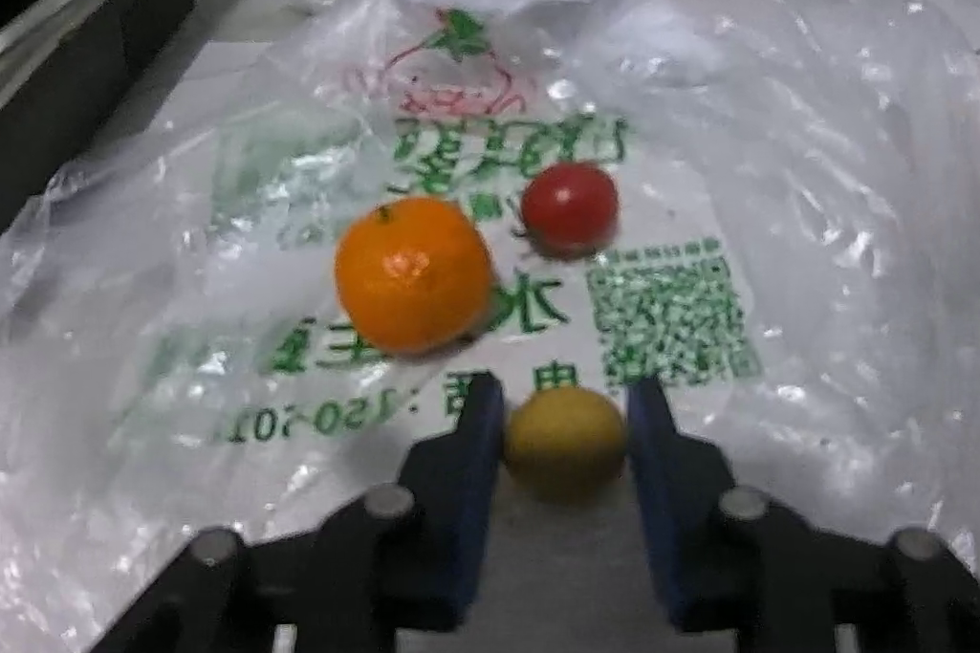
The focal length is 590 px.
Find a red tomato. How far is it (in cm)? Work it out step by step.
Pixel: (573, 202)
Edge pixels: (520, 209), (618, 209)
Apparent span = 618 - 520 = 98 px
True span ≈ 2.7 cm
Distance = focal length × true span / apparent span = 590 × 2.7 / 98 = 16.3 cm
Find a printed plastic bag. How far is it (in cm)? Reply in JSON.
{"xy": [816, 266], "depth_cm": 15.5}
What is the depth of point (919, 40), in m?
0.16
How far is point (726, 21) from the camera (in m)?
0.17
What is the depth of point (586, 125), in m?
0.21
